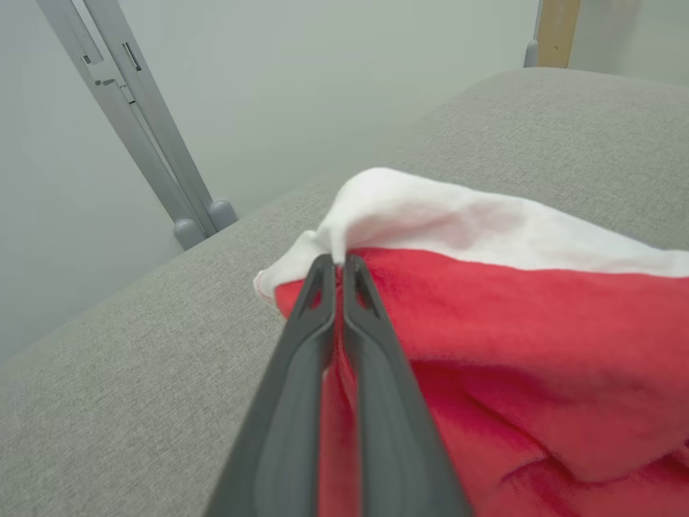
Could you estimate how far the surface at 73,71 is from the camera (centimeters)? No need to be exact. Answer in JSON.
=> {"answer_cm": 39}
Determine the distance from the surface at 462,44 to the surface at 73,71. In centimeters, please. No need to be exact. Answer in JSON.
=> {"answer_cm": 75}
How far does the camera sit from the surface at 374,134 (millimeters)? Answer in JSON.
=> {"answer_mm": 748}
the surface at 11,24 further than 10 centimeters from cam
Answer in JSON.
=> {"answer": true}
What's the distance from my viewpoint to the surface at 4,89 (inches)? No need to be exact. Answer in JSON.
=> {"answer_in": 14}
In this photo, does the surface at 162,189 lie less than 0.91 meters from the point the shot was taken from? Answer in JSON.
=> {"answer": true}
